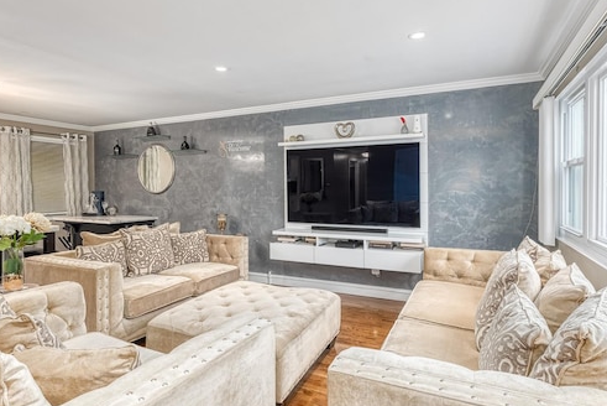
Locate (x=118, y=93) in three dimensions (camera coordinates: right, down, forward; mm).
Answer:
(-2081, -1227, 3983)

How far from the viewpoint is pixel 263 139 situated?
4.62 m

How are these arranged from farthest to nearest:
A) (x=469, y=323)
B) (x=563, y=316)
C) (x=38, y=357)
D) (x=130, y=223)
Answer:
(x=130, y=223), (x=469, y=323), (x=563, y=316), (x=38, y=357)

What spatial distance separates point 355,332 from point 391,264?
32.4 inches

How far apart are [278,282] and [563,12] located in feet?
12.5

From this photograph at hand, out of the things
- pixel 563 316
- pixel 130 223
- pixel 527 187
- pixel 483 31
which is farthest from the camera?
pixel 130 223

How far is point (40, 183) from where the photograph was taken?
214 inches

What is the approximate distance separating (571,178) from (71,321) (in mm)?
3648

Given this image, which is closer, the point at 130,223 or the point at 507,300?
the point at 507,300

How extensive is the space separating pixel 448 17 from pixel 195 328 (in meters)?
2.52

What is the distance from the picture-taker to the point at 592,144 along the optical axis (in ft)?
6.93

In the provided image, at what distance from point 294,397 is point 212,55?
2.58 metres

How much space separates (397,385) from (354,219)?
10.1ft

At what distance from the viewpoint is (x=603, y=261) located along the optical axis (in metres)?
1.92

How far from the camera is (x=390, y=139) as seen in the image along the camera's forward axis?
3.76m

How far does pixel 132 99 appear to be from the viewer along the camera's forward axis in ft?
14.0

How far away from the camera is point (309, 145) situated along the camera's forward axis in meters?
4.20

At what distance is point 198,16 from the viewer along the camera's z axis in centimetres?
224

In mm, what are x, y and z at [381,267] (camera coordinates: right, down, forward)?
(802, 668, 3562)

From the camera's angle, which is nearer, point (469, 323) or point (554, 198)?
point (469, 323)

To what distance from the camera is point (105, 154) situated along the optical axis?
19.8ft

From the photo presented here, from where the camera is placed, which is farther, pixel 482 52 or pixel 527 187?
pixel 527 187

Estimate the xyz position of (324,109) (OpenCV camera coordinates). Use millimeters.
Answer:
(255, -1119, 4206)
